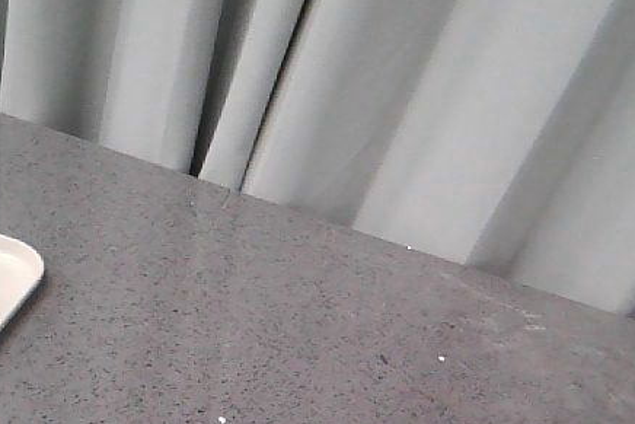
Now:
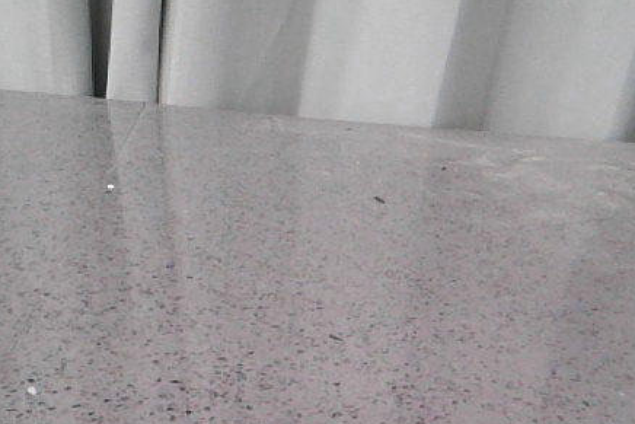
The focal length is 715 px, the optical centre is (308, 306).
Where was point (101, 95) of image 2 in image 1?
[196, 173]
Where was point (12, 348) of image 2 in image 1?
out of view
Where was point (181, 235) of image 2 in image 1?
[218, 373]
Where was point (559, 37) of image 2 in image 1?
[595, 220]
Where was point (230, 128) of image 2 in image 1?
[291, 238]
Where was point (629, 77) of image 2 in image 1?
out of view
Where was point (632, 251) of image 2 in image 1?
out of view
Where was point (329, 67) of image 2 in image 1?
[392, 190]
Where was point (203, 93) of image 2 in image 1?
[279, 191]
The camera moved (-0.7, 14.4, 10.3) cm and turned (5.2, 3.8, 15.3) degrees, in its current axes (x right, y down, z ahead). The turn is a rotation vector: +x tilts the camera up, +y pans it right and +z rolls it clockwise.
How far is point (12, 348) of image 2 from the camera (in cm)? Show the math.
In image 1: out of view, so can't triangulate
Estimated depth ~ 26.6 cm
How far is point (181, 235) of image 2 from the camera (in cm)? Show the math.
In image 1: (218, 373)
Lens distortion: small
Without the rotation = (218, 373) rotated by (-5.2, -3.8, -15.3) degrees = (198, 468)
Disparity in y = 468 - 235 = 233 px
Pixels from centre = 468 - 306 = 162 px
Depth = (focal length * move down - pixels from centre * move ahead) / disparity = (715 * 14.4 - 162 * 10.3) / 233 = (10296 - 1668.6) / 233 = 8627.4 / 233 = 37.0 cm
